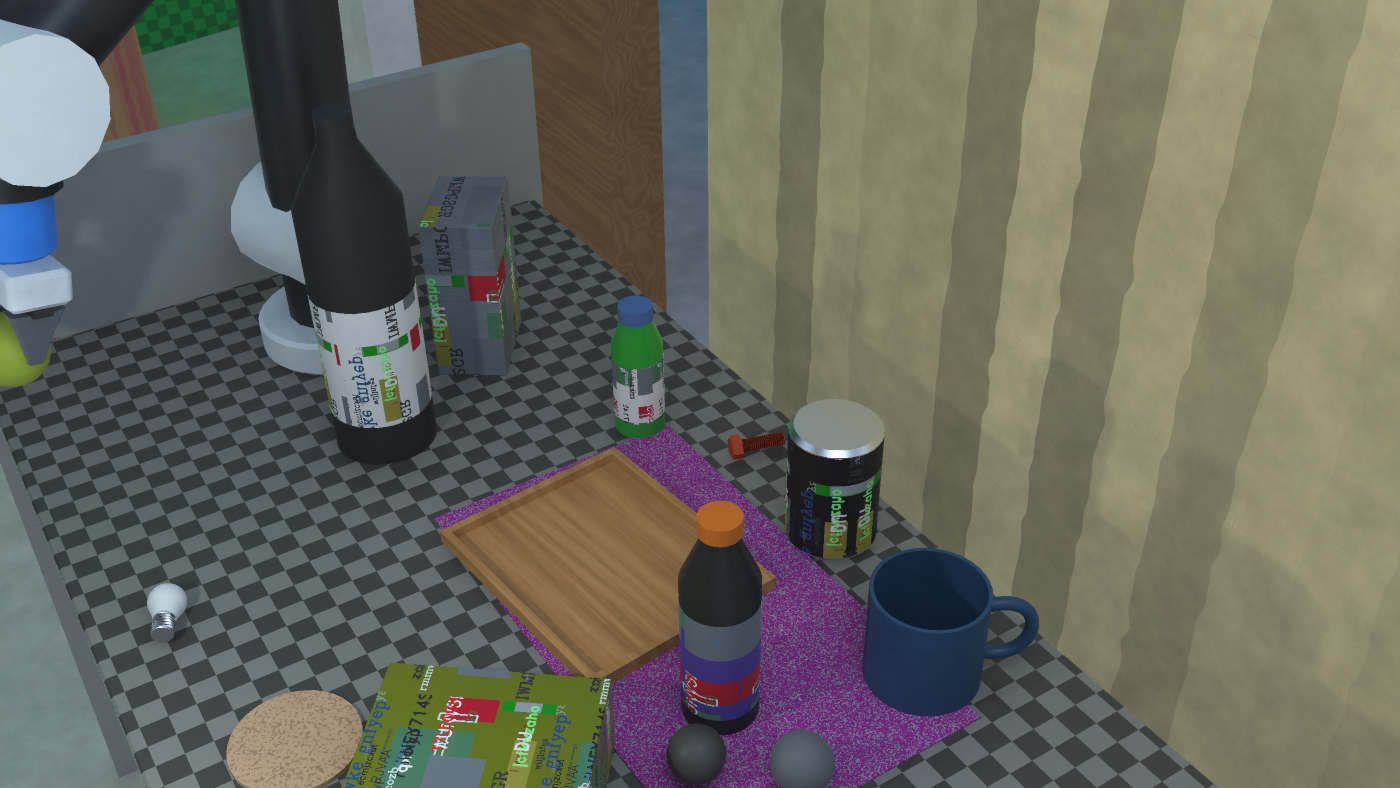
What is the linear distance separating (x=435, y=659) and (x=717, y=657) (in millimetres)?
234

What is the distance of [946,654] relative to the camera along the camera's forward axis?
38.01 inches

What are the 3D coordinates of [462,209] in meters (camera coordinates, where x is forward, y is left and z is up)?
(1.281, 0.213, 0.165)

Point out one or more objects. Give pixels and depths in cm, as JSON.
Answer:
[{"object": "can", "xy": [833, 478], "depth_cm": 107.9}, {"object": "bottle", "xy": [363, 296], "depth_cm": 114.1}]

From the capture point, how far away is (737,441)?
4.038ft

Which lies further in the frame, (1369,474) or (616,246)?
(616,246)

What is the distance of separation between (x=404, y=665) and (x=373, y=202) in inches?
14.52

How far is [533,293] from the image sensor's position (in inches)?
57.71

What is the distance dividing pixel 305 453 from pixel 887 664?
56.1cm

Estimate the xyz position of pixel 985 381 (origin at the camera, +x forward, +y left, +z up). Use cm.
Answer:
(143.7, -28.7, 1.3)

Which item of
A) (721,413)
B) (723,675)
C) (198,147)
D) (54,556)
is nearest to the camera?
(723,675)

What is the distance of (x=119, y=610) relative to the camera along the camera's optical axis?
109.6cm

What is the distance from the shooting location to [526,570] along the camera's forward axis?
1.12m

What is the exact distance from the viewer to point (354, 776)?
883mm

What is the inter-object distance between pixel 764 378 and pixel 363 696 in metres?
0.90

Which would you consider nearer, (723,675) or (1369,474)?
(723,675)

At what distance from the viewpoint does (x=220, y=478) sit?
1226 millimetres

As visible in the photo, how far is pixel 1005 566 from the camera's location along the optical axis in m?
1.51
